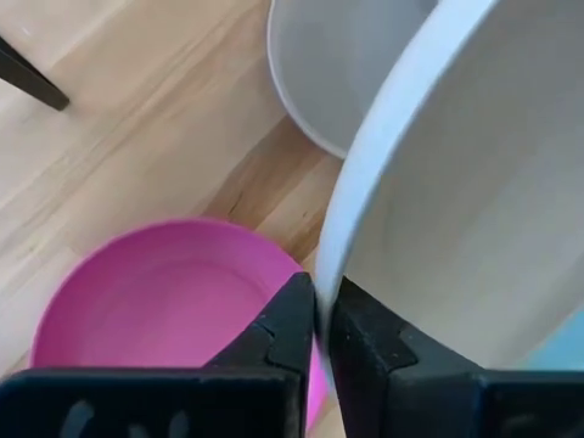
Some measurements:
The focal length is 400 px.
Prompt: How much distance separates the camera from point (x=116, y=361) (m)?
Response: Estimated at 0.267 metres.

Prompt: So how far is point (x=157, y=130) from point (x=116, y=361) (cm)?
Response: The distance is about 16.4 centimetres.

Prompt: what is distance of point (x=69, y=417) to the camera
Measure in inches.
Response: 1.4 inches or so.

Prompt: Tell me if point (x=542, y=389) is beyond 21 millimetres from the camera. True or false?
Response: True.

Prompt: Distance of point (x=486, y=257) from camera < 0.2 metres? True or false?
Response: True.

